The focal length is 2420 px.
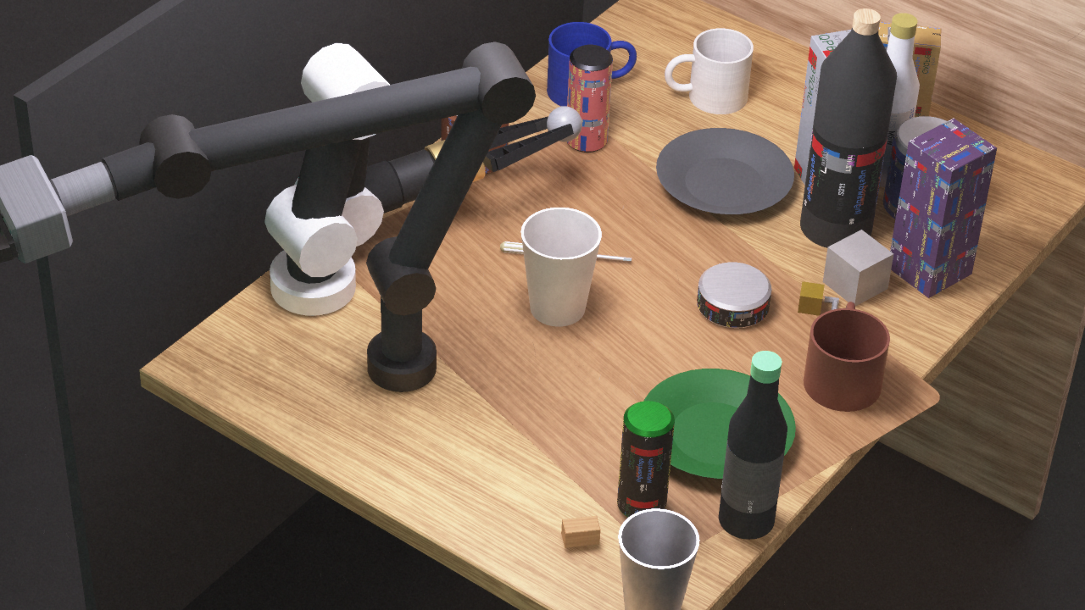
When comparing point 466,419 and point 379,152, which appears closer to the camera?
point 466,419

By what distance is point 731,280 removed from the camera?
110.94 inches

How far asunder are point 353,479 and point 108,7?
1932mm

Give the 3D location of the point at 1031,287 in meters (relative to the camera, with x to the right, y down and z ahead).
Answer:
(0.648, -0.023, 3.213)

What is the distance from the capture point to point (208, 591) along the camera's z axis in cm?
329.8

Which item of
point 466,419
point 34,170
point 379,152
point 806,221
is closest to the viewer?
point 34,170

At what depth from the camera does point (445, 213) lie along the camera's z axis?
101.37 inches

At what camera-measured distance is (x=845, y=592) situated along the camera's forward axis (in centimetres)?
333.4

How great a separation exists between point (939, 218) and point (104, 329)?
3.218 ft

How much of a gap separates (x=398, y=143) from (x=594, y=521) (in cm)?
84.2

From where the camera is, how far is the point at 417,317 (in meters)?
2.665

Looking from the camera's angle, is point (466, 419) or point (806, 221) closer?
point (466, 419)

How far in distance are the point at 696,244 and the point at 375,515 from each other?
57.4 cm

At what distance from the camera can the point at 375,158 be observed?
10.449 feet

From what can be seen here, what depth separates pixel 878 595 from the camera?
333.2 centimetres

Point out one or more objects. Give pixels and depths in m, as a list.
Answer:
- ball (564, 119): 2.891 m
- cube (858, 268): 2.811 m

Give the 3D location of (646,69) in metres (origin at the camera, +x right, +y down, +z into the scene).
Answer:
(0.136, -0.309, 3.178)

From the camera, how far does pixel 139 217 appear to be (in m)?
2.807
